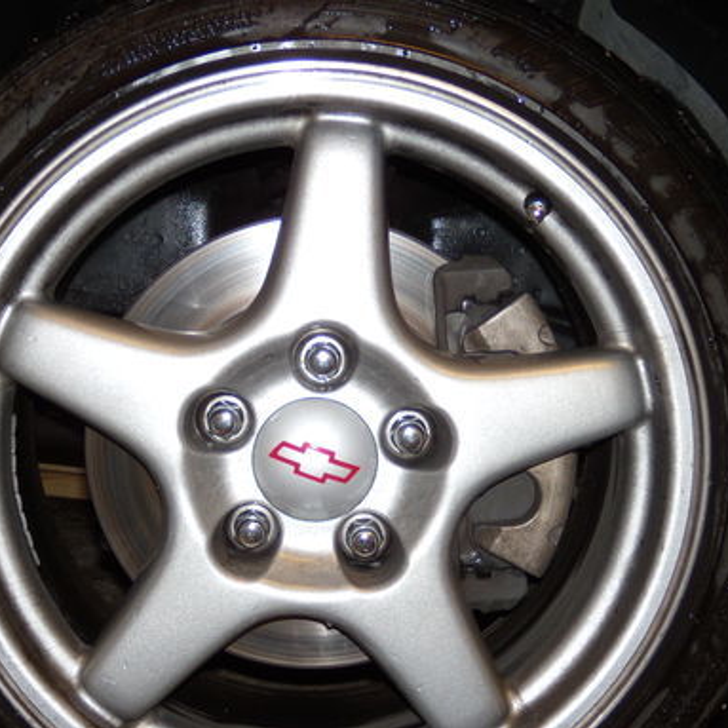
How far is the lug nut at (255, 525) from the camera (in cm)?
79.0
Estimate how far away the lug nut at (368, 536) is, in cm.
79.2
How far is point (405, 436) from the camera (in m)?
0.772
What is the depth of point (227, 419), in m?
0.770
